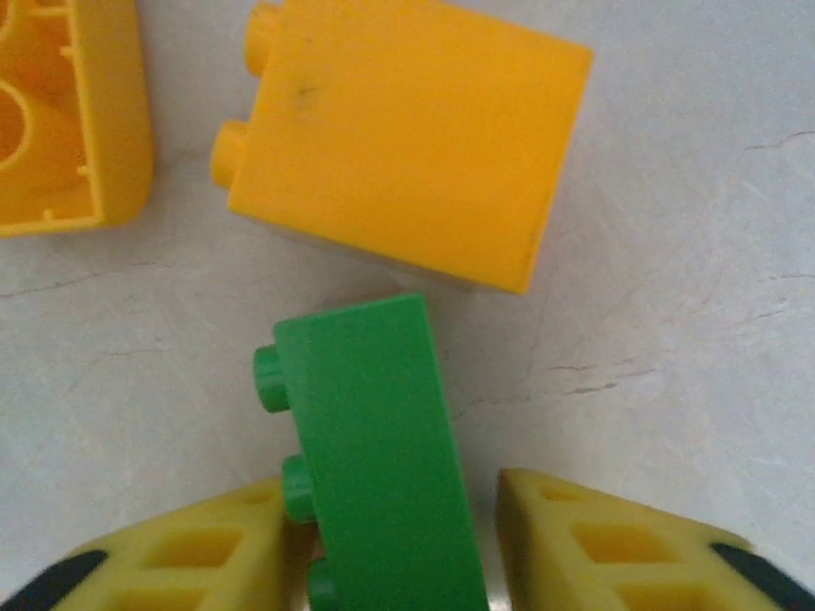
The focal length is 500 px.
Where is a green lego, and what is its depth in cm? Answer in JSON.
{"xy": [375, 476], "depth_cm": 6.3}
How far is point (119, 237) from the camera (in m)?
0.091
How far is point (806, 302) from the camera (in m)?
0.095
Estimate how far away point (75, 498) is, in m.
0.093
